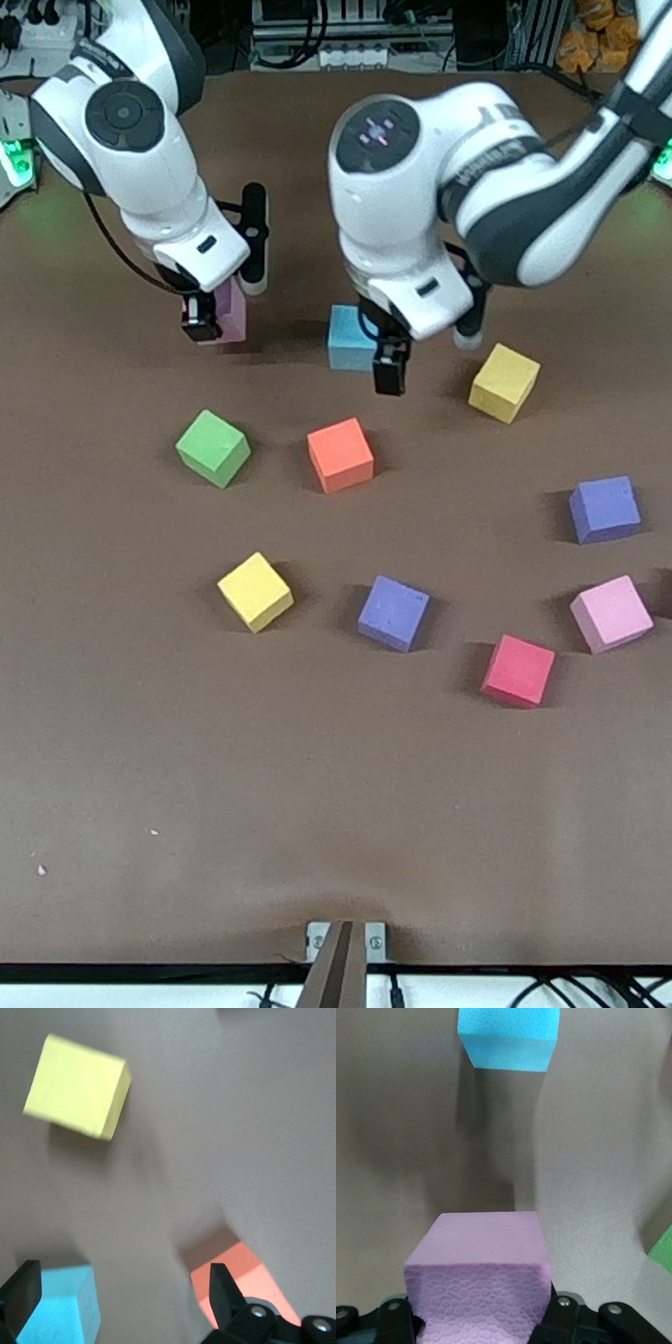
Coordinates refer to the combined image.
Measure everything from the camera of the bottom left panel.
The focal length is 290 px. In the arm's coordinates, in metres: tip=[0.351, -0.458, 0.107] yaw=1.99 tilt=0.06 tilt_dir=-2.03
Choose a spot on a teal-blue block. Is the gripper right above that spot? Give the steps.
Teal-blue block: pixel (64, 1302)
Going straight down, the gripper lands at: (137, 1227)
Gap right in the image: about -0.054 m
Gap up in the image: about -0.043 m
Image right, in the arm's axes = (cos(yaw), sin(yaw)) = (cos(1.99), sin(1.99)) = (-0.407, 0.913)
Image up, in the arm's axes = (-sin(yaw), cos(yaw)) = (-0.913, -0.407)
Move = gap right * image right + gap up * image up = -0.054 * (-0.407, 0.913) + (-0.043) * (-0.913, -0.407) = (0.061, -0.032) m
New position = tip + move = (0.351, -0.458) + (0.061, -0.032) = (0.412, -0.490) m
Length of the move = sqrt(0.061^2 + (-0.032)^2) = 0.069 m
Lined up (within 0.02 m)? 0.069 >= 0.02, so no
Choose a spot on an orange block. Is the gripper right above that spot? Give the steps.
Orange block: pixel (241, 1277)
Going straight down, the gripper lands at: (137, 1227)
Gap right in the image: about 0.082 m
Gap up in the image: about -0.025 m
Image right, in the arm's axes = (cos(yaw), sin(yaw)) = (cos(1.99), sin(1.99)) = (-0.407, 0.913)
Image up, in the arm's axes = (-sin(yaw), cos(yaw)) = (-0.913, -0.407)
Move = gap right * image right + gap up * image up = 0.082 * (-0.407, 0.913) + (-0.025) * (-0.913, -0.407) = (-0.011, 0.085) m
New position = tip + move = (0.351, -0.458) + (-0.011, 0.085) = (0.340, -0.373) m
Length of the move = sqrt((-0.011)^2 + 0.085^2) = 0.086 m
Lined up (within 0.02 m)? 0.086 >= 0.02, so no
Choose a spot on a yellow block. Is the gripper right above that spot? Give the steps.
Yellow block: pixel (78, 1085)
Going straight down, the gripper lands at: (137, 1227)
Gap right in the image: about -0.039 m
Gap up in the image: about 0.124 m
Image right, in the arm's axes = (cos(yaw), sin(yaw)) = (cos(1.99), sin(1.99)) = (-0.407, 0.913)
Image up, in the arm's axes = (-sin(yaw), cos(yaw)) = (-0.913, -0.407)
Move = gap right * image right + gap up * image up = -0.039 * (-0.407, 0.913) + 0.124 * (-0.913, -0.407) = (-0.097, -0.086) m
New position = tip + move = (0.351, -0.458) + (-0.097, -0.086) = (0.254, -0.544) m
Length of the move = sqrt((-0.097)^2 + (-0.086)^2) = 0.130 m
Lined up (within 0.02 m)? 0.130 >= 0.02, so no
